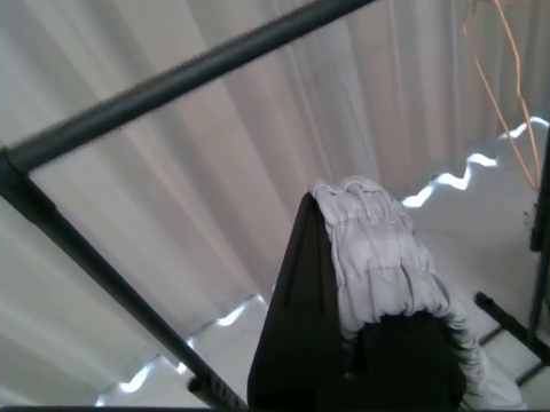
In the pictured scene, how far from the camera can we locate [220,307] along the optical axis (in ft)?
4.939

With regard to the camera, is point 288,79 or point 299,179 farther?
point 299,179

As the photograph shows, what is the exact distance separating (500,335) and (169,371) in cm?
119.4

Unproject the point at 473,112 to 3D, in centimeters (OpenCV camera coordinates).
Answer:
(85.2, -39.9, 152.1)

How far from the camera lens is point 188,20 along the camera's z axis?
36.09 inches

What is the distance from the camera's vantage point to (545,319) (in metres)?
1.065

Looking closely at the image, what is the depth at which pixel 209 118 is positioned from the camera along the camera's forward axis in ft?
3.548

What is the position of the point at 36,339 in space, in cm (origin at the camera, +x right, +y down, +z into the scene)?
(-76.0, 42.8, 122.5)

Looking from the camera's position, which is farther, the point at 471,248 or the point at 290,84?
the point at 471,248

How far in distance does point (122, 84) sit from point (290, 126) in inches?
19.90

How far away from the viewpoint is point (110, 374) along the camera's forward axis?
143.7 cm

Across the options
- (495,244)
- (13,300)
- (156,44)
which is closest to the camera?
(156,44)

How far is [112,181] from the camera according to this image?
3.472 ft

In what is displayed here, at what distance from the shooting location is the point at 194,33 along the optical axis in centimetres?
94.0

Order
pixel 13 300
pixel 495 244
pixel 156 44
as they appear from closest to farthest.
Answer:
pixel 156 44 → pixel 13 300 → pixel 495 244

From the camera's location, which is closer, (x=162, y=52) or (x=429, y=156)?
(x=162, y=52)

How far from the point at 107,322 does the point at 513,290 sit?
1383 mm

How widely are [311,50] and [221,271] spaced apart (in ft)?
2.739

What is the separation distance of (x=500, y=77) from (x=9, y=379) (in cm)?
212.2

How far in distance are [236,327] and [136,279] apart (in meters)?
0.451

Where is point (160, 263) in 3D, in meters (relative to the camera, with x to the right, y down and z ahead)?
(-0.381, 0.197, 1.279)

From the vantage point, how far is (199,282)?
139.0 centimetres

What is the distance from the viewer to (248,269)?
139.6 centimetres
